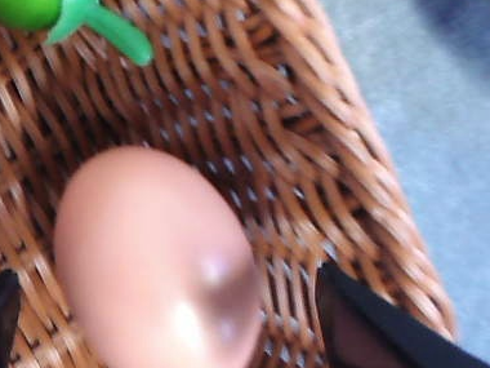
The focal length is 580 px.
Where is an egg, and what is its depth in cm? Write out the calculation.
Pixel: (157, 273)
Opposite edges: (72, 309), (247, 239)
Apparent size = sqrt((247 - 72)^2 + (309 - 239)^2) = 188 px
True size ≈ 4.3 cm
Distance from the camera = focal length * true size / apparent size = 580 * 4.3 / 188 = 13.3 cm
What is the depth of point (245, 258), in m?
0.134
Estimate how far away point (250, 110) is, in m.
0.135
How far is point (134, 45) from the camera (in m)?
0.127
